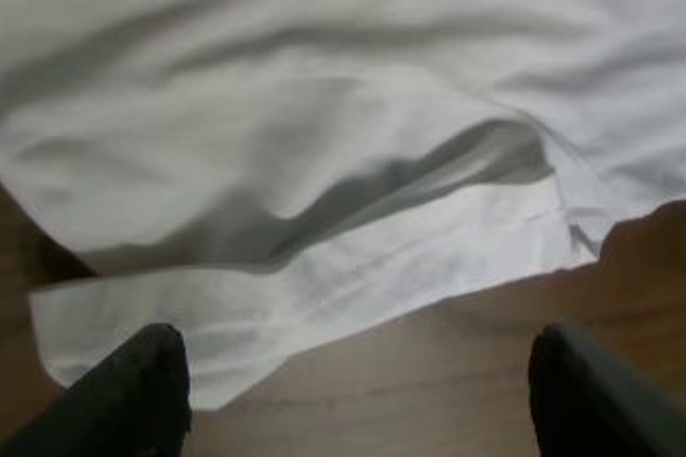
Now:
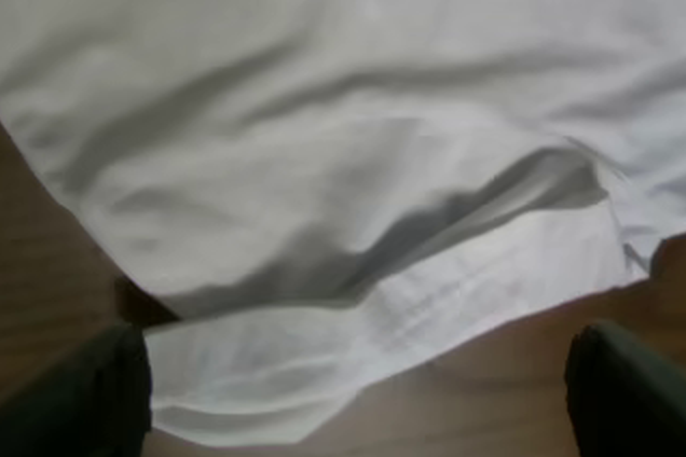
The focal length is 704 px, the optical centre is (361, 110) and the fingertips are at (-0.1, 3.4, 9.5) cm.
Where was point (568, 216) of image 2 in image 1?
[512, 192]
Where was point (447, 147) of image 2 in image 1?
[387, 112]
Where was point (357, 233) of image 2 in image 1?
[287, 198]
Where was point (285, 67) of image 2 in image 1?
[214, 18]
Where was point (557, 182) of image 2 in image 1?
[503, 156]
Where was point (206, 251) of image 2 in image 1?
[123, 206]
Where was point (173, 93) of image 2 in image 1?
[90, 38]
